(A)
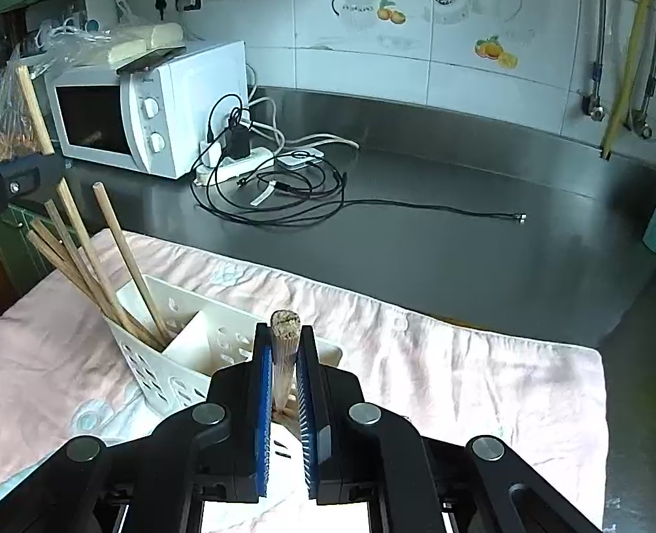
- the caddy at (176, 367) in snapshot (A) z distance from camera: 26.7 cm
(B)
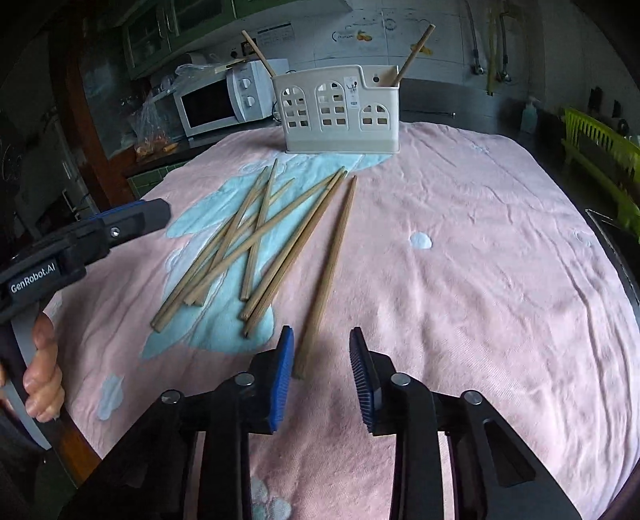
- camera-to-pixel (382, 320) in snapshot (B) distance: 14.9 cm
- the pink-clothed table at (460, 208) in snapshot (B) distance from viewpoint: 21.9 cm
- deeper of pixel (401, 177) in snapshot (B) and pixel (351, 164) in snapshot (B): Pixel (351, 164) in snapshot (B)
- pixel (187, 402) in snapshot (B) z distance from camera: 6.8 cm
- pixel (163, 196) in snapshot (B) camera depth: 36.7 cm
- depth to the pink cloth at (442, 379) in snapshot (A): 42.6 cm
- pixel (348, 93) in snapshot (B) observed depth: 28.3 cm
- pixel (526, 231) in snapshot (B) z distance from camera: 18.4 cm
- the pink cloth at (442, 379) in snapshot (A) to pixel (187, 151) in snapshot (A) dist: 65.0 cm
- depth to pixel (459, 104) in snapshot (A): 83.9 cm
